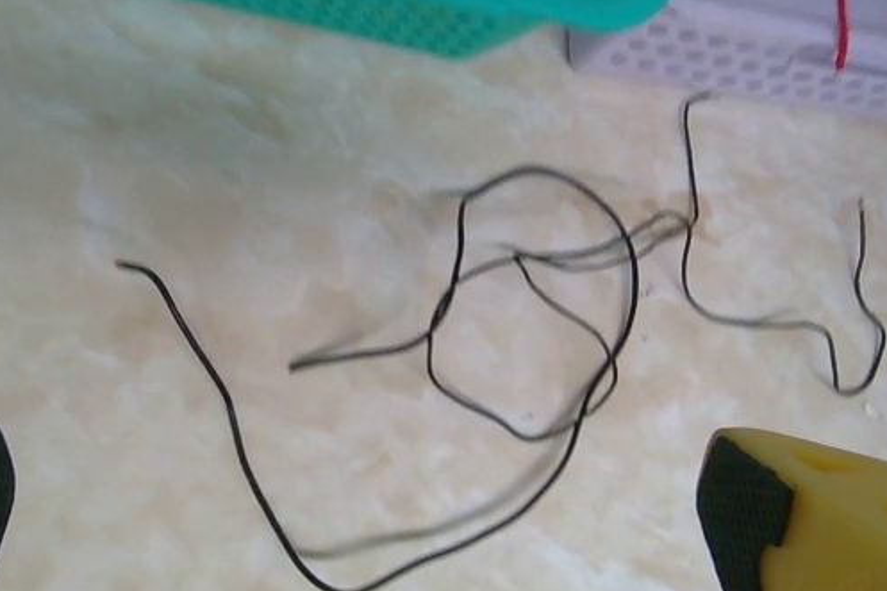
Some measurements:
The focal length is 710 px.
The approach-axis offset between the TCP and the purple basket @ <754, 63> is 10 in.
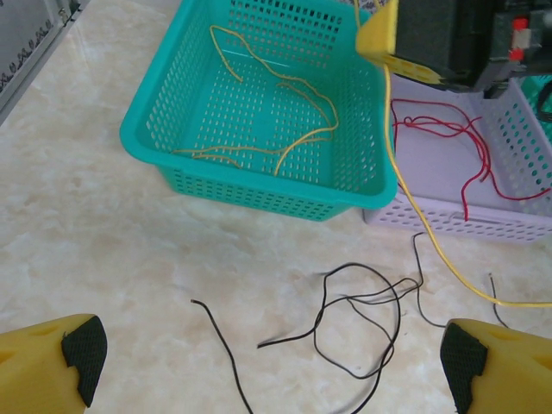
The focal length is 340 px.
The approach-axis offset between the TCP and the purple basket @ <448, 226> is 12 in.
